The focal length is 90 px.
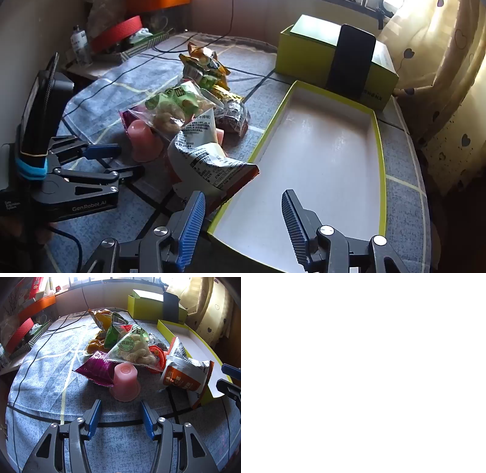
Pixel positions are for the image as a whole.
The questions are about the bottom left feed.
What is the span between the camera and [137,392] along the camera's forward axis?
133mm

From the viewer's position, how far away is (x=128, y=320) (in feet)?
0.994

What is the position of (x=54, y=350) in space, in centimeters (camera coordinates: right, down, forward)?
(-17.8, -7.4, 20.0)

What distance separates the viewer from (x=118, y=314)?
15.3 centimetres

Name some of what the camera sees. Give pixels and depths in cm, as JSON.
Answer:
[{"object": "upturned pink jelly cup", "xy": [125, 382], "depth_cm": 10.5}, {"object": "table", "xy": [45, 367], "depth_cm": 16.5}]

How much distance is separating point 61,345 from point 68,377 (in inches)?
5.30

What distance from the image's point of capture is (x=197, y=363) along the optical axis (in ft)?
0.299

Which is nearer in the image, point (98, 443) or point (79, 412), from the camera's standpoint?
point (98, 443)

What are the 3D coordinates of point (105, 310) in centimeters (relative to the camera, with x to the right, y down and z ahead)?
(-3.7, -17.3, 18.8)

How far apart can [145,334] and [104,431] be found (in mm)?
152

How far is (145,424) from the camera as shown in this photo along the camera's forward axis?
0.088 meters

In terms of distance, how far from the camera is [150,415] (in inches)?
3.30

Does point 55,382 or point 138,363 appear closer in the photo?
point 138,363

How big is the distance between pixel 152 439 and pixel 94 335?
26.2 cm

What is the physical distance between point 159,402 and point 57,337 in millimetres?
358

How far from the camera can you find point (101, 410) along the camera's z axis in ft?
0.384

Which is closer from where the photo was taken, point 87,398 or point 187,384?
point 187,384

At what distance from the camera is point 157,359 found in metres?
0.137
